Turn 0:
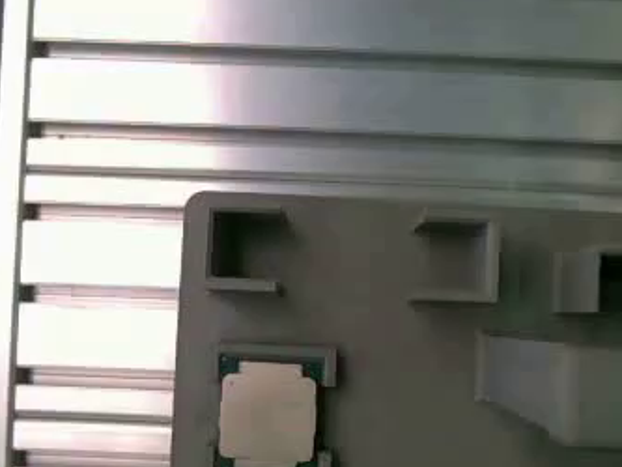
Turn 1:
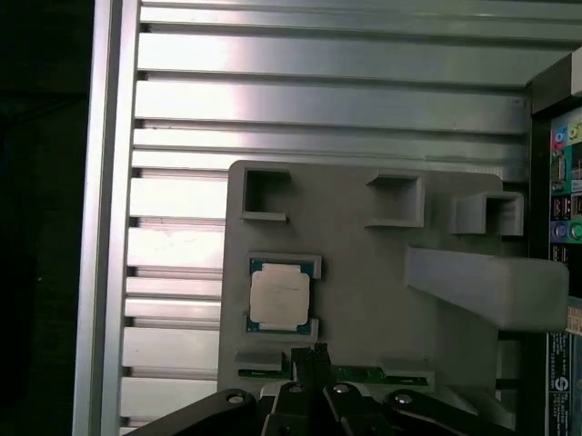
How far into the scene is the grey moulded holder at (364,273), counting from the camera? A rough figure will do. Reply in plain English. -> The range from the camera to the grey moulded holder at (364,273) is 28 centimeters.
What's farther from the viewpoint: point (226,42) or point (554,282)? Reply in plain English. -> Between point (554,282) and point (226,42), the one that lies farther from the camera is point (226,42).
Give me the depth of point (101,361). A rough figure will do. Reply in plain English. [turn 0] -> Point (101,361) sits 35 centimeters from the camera.
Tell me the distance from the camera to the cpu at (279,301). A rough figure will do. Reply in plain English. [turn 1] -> The cpu at (279,301) sits 27 centimeters from the camera.
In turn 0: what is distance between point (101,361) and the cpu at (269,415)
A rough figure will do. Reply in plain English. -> Measured point to point, point (101,361) and the cpu at (269,415) are 9 centimeters apart.
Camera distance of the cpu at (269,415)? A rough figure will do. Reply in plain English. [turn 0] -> In camera coordinates, the cpu at (269,415) has a depth of 33 centimeters.
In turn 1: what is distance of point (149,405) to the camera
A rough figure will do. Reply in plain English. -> The distance from the camera to point (149,405) comes out to 28 centimeters.
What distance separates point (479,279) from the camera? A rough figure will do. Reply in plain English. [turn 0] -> The estimated depth of point (479,279) from the camera is 32 centimeters.
